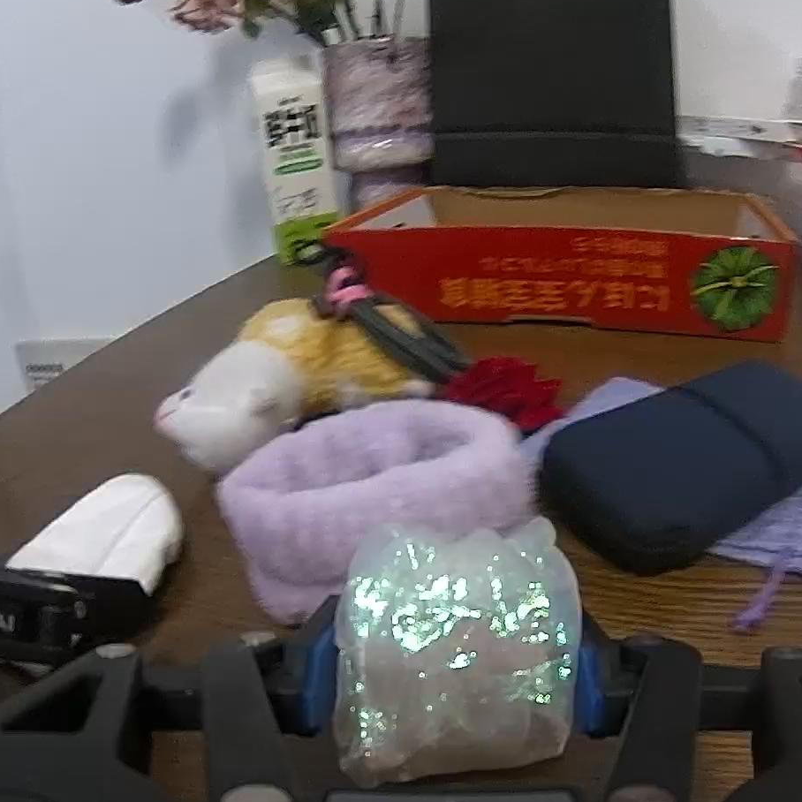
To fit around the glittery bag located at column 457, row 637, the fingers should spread 42 millimetres.
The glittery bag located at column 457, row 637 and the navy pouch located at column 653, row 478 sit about 127 millimetres from each other.
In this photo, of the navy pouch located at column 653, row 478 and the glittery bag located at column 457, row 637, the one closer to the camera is the glittery bag.
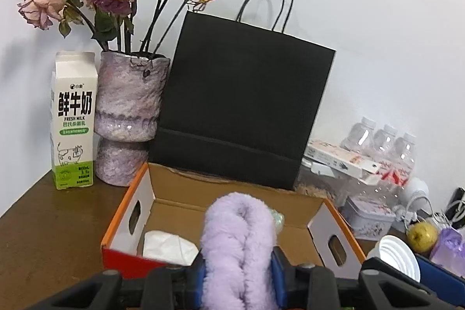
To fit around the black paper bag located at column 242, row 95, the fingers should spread 249 millimetres.
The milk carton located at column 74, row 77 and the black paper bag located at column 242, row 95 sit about 272 millimetres from each other.
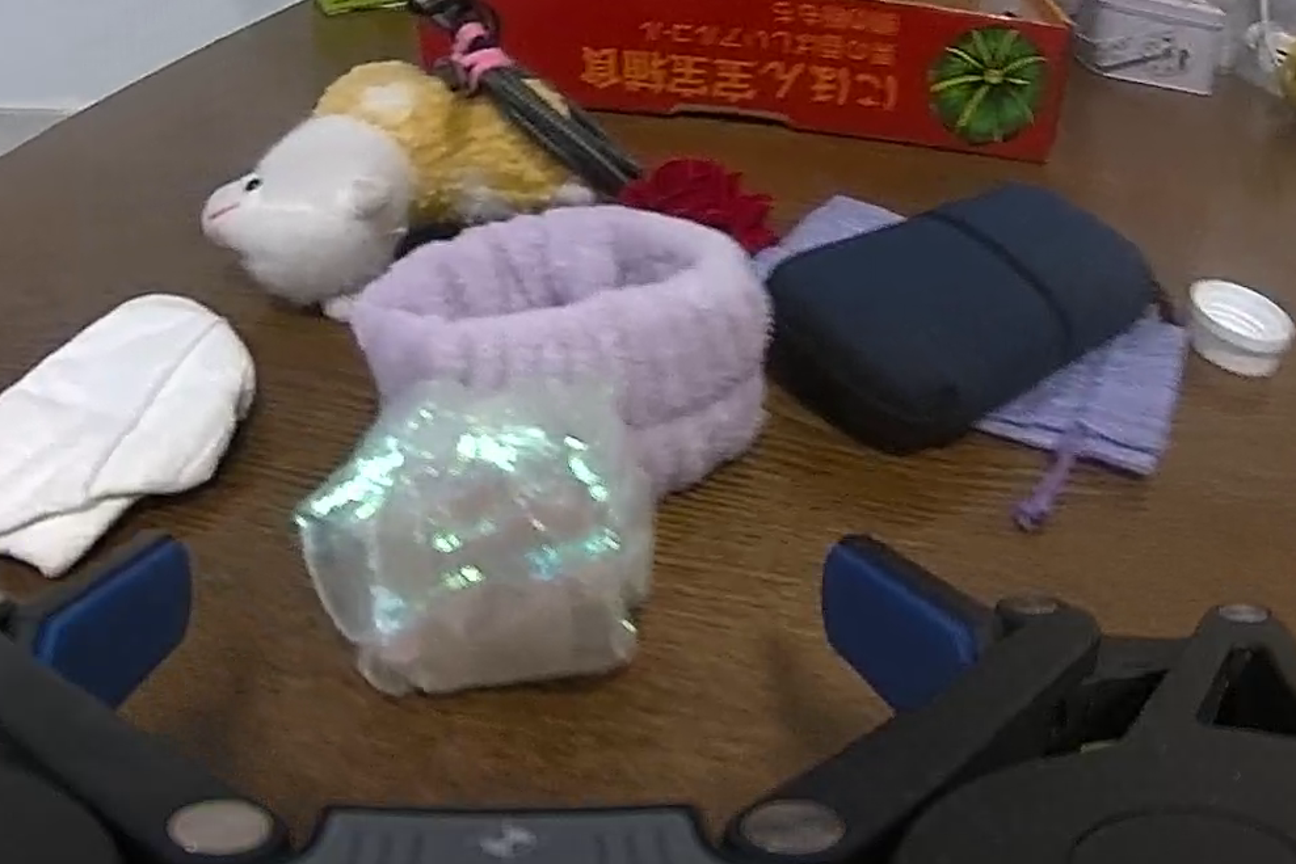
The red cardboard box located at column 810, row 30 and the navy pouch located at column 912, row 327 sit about 230 millimetres from each other.
